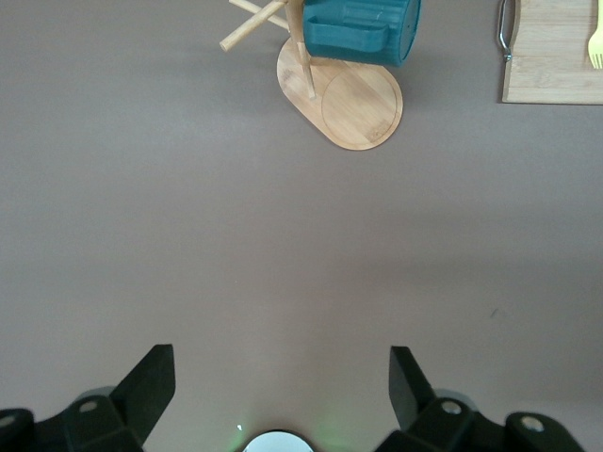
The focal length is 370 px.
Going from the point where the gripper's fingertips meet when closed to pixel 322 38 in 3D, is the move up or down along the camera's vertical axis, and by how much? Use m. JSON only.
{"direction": "up", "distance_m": 0.249}

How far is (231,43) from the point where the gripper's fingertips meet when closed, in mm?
294

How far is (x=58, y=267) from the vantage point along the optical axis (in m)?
0.65

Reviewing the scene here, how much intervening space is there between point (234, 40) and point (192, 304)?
18.40 inches

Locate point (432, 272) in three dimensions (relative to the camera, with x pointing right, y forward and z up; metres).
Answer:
(0.224, 0.635, -0.074)

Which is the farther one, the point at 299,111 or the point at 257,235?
the point at 257,235

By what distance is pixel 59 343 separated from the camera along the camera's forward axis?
26.69 inches

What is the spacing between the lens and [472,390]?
675 millimetres

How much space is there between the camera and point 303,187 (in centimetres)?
61.3

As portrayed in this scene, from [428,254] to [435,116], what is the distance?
23.0 cm

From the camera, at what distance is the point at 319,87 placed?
1.881ft

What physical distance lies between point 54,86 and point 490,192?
741 millimetres

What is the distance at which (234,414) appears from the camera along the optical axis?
0.70 meters

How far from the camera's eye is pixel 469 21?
22.00 inches

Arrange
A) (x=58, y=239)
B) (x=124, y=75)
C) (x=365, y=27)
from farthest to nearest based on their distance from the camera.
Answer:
(x=58, y=239) → (x=124, y=75) → (x=365, y=27)

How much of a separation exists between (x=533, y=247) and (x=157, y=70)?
693 mm

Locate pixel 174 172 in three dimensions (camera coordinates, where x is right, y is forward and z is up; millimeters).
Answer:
(-218, 614, 97)

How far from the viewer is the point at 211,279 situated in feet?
2.12

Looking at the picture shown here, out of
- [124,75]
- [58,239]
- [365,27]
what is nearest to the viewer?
[365,27]

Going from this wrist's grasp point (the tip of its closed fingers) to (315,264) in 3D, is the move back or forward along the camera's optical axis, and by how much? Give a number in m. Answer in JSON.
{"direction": "forward", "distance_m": 0.473}

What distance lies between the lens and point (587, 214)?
61.0 cm

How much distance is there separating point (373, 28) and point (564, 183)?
0.46m

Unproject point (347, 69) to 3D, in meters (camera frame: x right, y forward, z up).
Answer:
(0.067, 0.567, 0.251)

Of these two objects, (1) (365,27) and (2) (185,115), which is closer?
(1) (365,27)

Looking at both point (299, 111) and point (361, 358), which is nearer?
point (299, 111)

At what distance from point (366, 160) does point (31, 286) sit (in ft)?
2.10

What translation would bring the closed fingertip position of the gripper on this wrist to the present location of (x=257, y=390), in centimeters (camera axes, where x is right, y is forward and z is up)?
(-7.8, 52.2, -24.0)
